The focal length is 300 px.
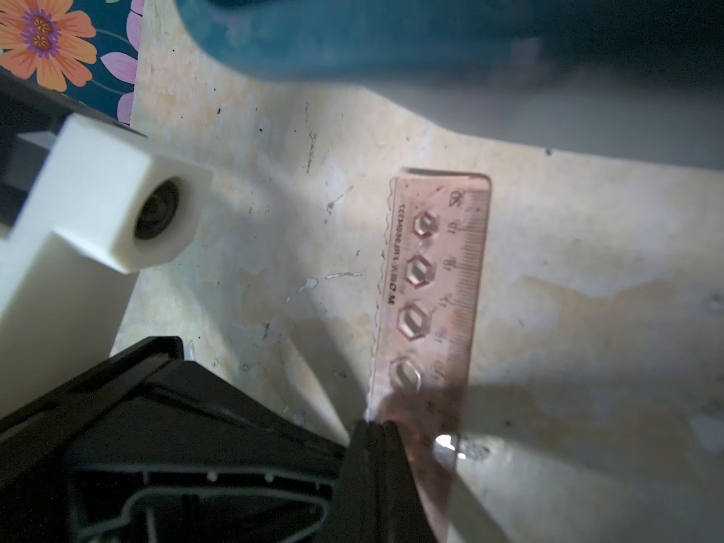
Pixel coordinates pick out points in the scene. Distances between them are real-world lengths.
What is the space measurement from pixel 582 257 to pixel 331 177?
86mm

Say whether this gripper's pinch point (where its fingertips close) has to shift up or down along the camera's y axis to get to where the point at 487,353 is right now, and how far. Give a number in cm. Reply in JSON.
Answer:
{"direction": "up", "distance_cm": 2.8}

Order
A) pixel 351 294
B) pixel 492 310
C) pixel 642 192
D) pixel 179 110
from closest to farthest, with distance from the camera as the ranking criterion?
pixel 642 192 → pixel 492 310 → pixel 351 294 → pixel 179 110

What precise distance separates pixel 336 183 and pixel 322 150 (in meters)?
0.016

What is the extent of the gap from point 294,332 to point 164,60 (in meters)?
0.275

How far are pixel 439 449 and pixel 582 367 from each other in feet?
0.148

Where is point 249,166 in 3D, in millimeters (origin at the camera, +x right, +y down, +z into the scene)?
(-60, -52, 163)

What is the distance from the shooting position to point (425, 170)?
3.60 inches

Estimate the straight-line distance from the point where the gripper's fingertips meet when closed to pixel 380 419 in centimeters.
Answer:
0.7

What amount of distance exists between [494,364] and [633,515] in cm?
3.6

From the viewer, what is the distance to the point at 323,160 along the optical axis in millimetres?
121

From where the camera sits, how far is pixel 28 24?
34.4cm

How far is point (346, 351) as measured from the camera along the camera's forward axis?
0.115m

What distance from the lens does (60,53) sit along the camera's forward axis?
1.201ft

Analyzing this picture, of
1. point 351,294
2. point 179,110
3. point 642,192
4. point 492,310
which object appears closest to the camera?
point 642,192

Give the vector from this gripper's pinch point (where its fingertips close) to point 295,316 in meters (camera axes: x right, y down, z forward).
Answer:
(-0.033, -0.030, 0.040)

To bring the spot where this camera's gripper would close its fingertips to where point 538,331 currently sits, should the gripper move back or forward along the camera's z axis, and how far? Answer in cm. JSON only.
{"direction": "back", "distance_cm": 2.5}

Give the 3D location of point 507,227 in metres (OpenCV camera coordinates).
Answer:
(0.037, -0.011, 0.076)

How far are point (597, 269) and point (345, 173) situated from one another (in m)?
0.083

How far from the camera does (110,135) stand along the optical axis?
0.069 meters

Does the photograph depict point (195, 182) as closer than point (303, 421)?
Yes

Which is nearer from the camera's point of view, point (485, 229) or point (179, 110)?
point (485, 229)

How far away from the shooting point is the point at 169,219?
80mm

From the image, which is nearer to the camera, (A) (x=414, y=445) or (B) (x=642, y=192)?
(B) (x=642, y=192)

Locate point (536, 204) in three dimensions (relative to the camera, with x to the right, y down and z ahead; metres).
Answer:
(0.042, -0.015, 0.071)

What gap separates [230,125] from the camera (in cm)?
17.9

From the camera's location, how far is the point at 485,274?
0.080 m
